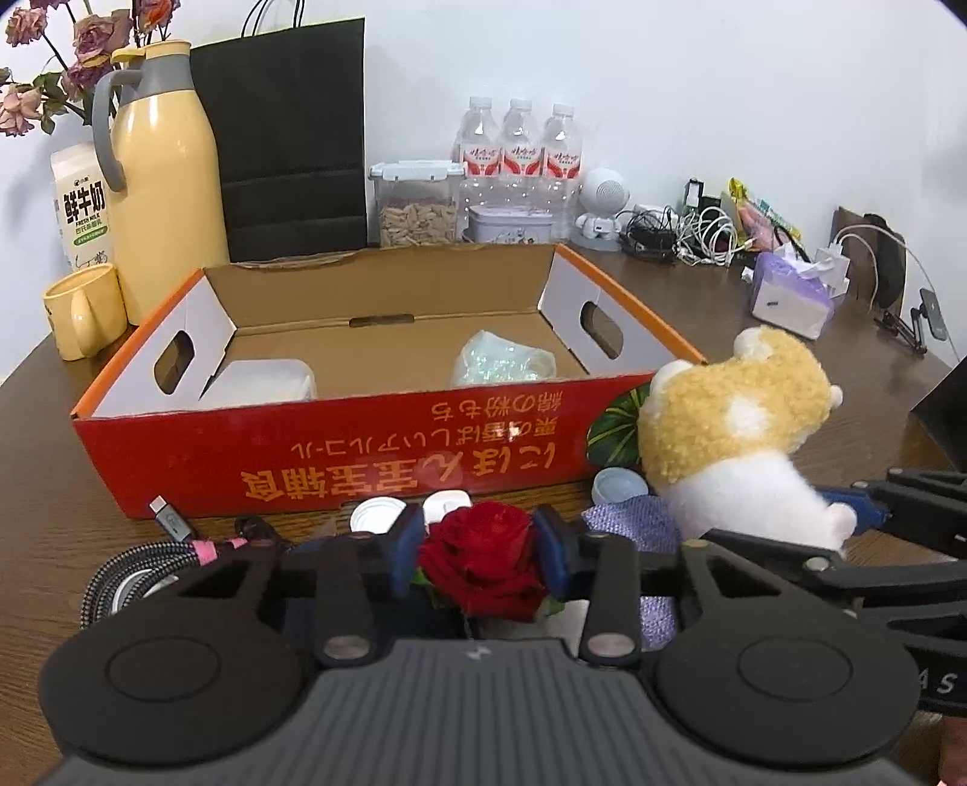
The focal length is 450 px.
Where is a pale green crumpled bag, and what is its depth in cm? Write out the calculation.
Location: (502, 360)
Opposite edges: (456, 360), (551, 353)
Apparent size = √((551 - 456)² + (360 - 353)²) = 95 px
Real size ≈ 5.3 cm
Distance from the camera = focal length × real size / apparent size = 450 × 5.3 / 95 = 25.1 cm
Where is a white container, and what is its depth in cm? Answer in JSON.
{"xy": [260, 381], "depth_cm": 24.0}
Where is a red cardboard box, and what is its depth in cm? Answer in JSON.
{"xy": [339, 466], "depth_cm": 19.8}
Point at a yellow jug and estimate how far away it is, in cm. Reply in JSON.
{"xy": [164, 170], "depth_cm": 31.8}
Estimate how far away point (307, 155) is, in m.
0.463
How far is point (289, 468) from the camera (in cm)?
19.2
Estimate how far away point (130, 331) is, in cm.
38.6
